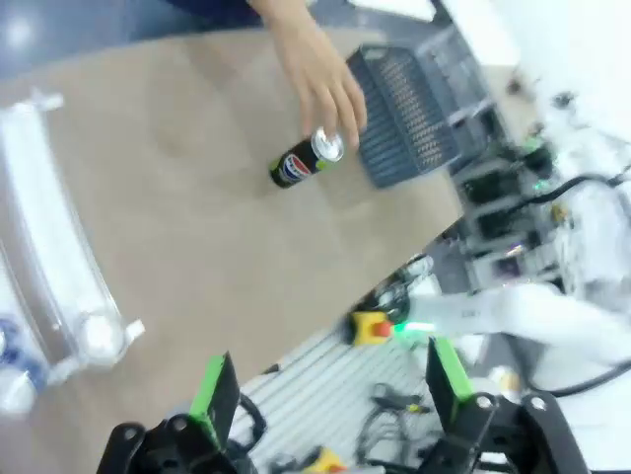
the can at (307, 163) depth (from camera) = 53.6 centimeters
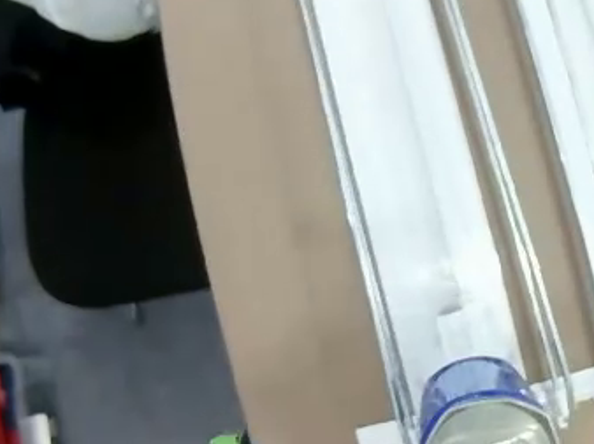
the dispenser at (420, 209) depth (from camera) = 34.3 centimeters
